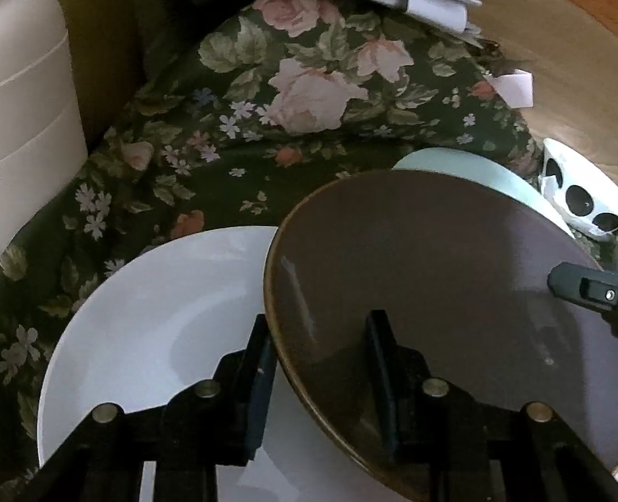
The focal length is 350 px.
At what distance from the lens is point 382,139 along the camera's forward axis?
24.7 cm

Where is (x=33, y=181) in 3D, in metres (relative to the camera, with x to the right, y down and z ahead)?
(-0.103, -0.024, 0.097)

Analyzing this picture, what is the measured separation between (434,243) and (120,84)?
0.245 meters

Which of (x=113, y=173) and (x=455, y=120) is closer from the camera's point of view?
(x=113, y=173)

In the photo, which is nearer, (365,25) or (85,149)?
(85,149)

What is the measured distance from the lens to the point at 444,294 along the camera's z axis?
154mm

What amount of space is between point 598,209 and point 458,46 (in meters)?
0.204

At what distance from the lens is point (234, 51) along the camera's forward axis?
0.176 m

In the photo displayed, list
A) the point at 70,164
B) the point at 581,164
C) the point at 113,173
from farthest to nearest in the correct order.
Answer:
the point at 581,164 > the point at 113,173 > the point at 70,164

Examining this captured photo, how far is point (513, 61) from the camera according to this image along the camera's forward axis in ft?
0.801

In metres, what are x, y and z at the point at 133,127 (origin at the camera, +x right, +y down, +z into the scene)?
(-0.115, -0.078, 0.194)

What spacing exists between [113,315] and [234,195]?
0.108m

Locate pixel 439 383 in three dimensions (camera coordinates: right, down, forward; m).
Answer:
(0.032, 0.033, 0.078)

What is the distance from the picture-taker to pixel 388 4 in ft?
0.499

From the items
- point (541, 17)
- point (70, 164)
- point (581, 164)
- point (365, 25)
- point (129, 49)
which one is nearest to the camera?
point (70, 164)

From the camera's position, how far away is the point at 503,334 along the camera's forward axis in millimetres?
143

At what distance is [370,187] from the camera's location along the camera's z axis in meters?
0.178

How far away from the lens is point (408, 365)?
0.089 m

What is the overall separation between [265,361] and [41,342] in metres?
0.106

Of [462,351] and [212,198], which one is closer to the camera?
[462,351]

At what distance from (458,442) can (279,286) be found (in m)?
0.082

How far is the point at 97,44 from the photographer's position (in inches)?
6.73

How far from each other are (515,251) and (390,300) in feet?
0.300
